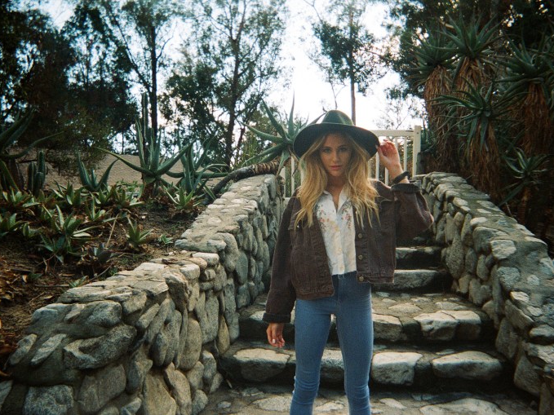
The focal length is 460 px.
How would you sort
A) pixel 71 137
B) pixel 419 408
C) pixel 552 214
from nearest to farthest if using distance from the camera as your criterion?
pixel 419 408 → pixel 552 214 → pixel 71 137

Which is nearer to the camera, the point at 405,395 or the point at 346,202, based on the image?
the point at 346,202

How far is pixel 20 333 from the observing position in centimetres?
229

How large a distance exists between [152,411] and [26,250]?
148 centimetres

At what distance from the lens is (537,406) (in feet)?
9.56

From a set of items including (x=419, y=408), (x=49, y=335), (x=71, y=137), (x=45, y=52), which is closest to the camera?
(x=49, y=335)

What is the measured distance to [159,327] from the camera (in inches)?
101

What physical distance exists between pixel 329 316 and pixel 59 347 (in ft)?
3.97

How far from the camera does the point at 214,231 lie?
3.78 m

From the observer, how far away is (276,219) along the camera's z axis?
5.59 m

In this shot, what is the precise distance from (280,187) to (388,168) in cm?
373

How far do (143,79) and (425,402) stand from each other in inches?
649

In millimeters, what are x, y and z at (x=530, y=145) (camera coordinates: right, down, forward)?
(2535, -620, 4493)

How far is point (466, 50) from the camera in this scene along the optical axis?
5.52 metres

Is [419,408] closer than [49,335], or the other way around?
[49,335]

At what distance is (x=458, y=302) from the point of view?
416 centimetres

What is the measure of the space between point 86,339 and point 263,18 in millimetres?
17236

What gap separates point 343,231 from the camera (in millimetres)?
2183

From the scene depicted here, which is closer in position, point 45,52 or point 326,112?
point 326,112

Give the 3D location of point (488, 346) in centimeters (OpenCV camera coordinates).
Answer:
(167, 110, 356)

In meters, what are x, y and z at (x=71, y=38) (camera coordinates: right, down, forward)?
(-6.69, -5.50, 15.07)

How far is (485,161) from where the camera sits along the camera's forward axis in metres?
4.76

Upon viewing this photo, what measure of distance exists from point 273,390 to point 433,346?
1.34 meters
